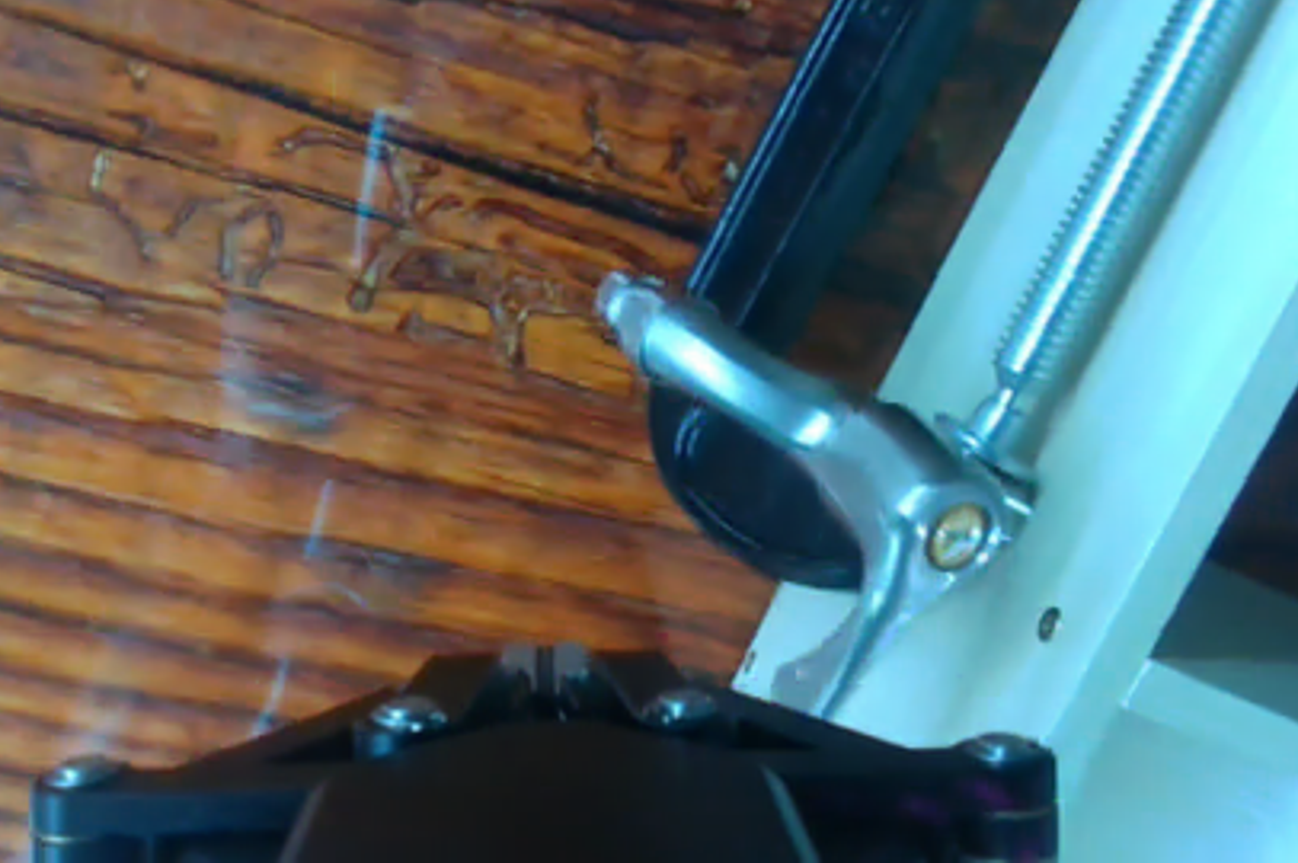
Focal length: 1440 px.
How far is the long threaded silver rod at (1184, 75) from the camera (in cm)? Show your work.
Actual size ~ 1.8 cm
Opposite edges: (1149, 57), (1223, 95)
Size in the image = sqrt((1223 - 1149)**2 + (95 - 57)**2) = 83 px
Depth = focal length * actual size / size in the image = 1440 * 1.8 / 83 = 31.2 cm
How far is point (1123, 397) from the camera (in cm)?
32.4
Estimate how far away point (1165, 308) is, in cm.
32.0
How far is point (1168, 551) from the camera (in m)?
0.298
